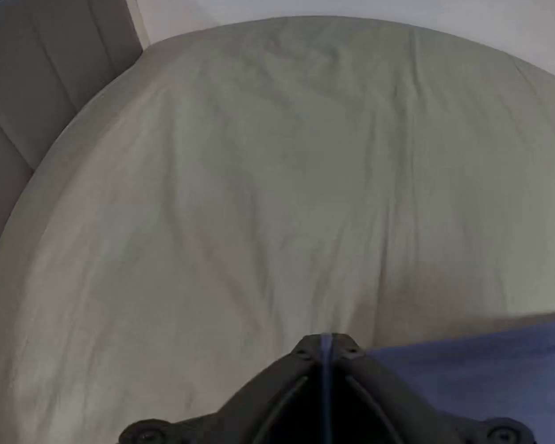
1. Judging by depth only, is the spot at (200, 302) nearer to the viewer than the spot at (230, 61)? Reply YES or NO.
YES
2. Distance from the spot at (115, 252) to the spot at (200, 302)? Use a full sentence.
A straight line from the spot at (200, 302) to the spot at (115, 252) would be 9.8 cm long.
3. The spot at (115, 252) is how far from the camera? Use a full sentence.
Relative to the camera, the spot at (115, 252) sits at a depth of 19.0 cm.
